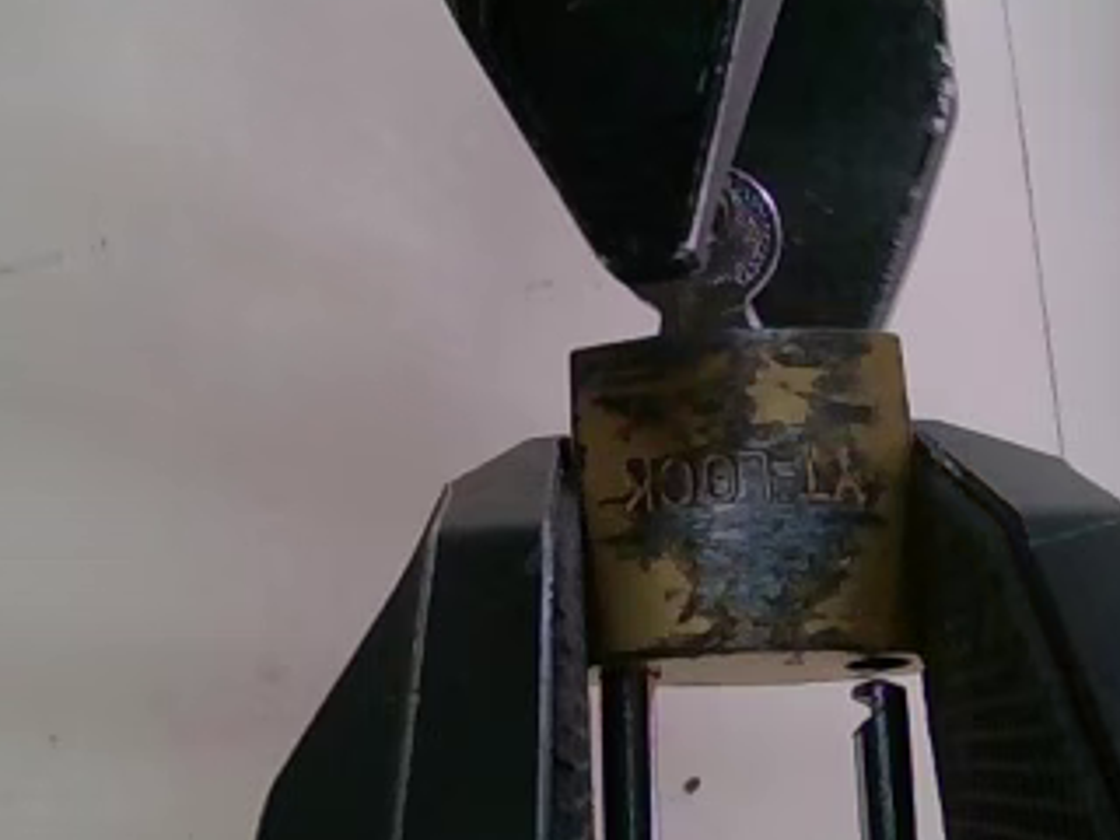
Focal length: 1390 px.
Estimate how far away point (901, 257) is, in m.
0.115
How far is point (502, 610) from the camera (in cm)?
7.4
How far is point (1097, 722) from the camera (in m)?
0.064
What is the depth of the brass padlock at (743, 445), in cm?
9.3
